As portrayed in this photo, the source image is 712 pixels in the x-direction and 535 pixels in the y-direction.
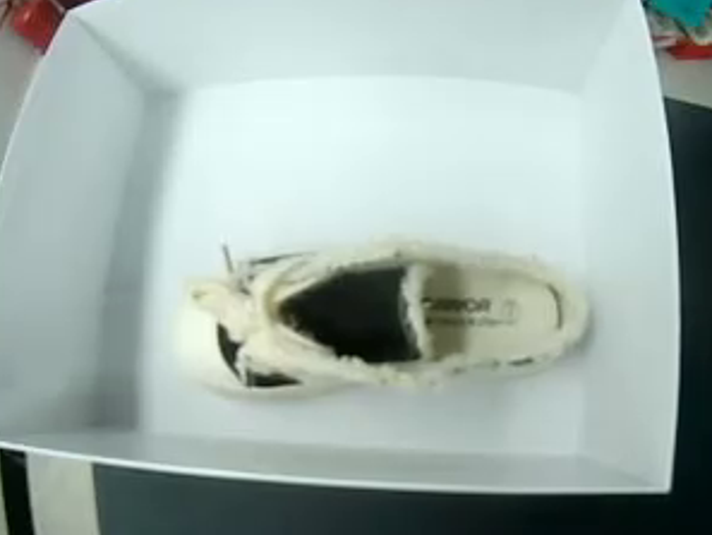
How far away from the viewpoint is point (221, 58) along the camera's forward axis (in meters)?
0.381

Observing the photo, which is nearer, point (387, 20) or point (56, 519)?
point (387, 20)

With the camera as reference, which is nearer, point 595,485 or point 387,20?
point 595,485

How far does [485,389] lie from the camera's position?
1.063ft

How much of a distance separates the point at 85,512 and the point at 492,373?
1264mm

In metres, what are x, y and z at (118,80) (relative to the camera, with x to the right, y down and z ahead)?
(-0.199, -0.169, 0.377)

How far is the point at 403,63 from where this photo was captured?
377mm

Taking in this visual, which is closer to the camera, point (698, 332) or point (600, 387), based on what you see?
point (600, 387)

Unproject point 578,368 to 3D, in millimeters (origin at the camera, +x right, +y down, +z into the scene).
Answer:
(152, 64, 319)

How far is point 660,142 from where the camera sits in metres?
0.215

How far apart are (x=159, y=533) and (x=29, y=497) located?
1.193 m

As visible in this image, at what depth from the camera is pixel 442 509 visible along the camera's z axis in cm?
30.9

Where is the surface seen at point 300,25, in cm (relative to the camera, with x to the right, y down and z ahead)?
(-4.4, -18.1, 34.3)

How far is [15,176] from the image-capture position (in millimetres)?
276

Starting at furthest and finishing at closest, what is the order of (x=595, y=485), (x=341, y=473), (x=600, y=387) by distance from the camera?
(x=600, y=387) → (x=341, y=473) → (x=595, y=485)

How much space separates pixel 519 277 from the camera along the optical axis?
1.026 feet

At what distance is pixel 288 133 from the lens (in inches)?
15.44

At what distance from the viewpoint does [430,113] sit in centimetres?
38.1

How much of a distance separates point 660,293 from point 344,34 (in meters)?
0.277

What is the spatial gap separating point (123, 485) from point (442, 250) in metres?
0.294

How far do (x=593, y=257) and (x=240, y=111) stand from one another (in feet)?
0.966

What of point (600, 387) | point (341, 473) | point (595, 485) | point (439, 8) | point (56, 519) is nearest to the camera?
point (595, 485)

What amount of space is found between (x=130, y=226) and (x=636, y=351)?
375mm
